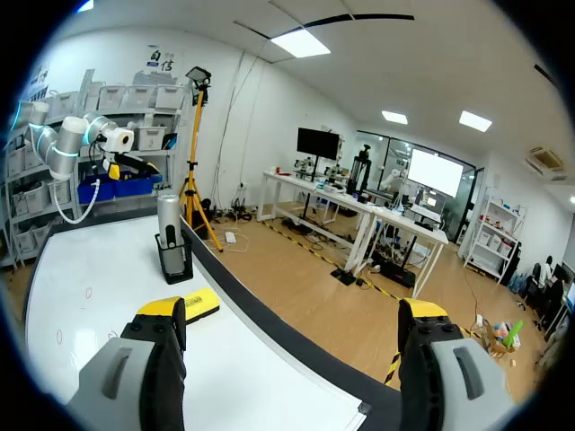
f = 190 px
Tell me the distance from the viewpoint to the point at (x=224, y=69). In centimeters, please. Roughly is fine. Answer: Maybe 197 cm.
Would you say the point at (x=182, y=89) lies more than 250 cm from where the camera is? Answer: Nope.
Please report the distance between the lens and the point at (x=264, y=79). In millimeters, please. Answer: 2530 mm or so.
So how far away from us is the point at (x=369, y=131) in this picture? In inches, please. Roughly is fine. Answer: It's 206 in away.
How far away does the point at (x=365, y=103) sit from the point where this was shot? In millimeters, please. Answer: 3601 mm from the camera.
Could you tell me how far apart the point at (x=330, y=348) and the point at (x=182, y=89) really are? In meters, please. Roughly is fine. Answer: About 2.47 m apart.
